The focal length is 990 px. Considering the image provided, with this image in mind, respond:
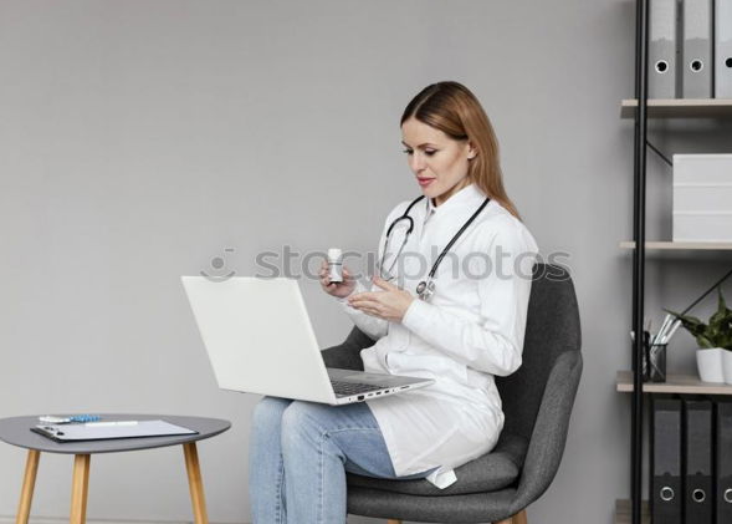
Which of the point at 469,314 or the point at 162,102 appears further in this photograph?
the point at 162,102

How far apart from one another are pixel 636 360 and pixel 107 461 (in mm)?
1685

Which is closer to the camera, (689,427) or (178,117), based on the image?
(689,427)

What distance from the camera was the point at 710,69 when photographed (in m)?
2.48

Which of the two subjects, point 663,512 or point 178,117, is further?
point 178,117

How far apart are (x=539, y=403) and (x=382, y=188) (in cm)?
95

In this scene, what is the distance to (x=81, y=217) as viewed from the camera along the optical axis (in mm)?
3138

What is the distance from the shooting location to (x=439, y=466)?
1970 millimetres

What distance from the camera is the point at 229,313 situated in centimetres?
192

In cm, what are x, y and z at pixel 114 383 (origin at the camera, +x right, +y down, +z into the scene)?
(-78, 38, 310)

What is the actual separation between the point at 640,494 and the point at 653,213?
84cm

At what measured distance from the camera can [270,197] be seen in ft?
9.93

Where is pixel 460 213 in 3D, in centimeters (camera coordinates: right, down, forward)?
(21, -11, 220)

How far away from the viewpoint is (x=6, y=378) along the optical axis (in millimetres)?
3161

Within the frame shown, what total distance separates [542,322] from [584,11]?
102 cm

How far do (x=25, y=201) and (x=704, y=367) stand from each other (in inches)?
82.8

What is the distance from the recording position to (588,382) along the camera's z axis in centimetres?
284

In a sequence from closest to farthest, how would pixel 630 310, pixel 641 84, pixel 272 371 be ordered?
1. pixel 272 371
2. pixel 641 84
3. pixel 630 310

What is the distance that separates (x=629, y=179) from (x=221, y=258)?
48.5 inches

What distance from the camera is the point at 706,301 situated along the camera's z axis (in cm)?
278

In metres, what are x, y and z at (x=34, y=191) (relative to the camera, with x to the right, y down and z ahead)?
(-1.05, -0.22, 3.17)

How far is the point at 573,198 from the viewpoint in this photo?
2.85 meters

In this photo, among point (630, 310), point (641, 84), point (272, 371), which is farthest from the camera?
point (630, 310)
